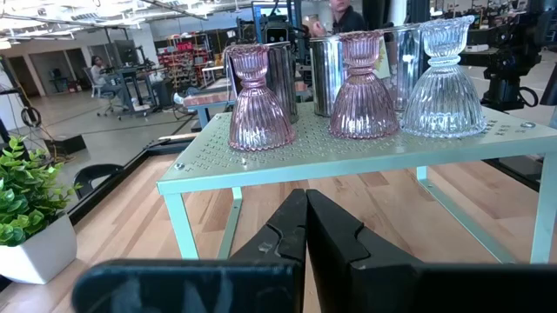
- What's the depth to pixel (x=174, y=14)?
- The distance from the camera to pixel (x=174, y=14) is 332.6 centimeters.
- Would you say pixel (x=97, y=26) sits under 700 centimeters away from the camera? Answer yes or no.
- Yes
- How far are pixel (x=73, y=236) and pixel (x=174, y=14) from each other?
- Measured in 3D, the distance from pixel (x=73, y=236) to pixel (x=174, y=14) is 359.0 centimeters.
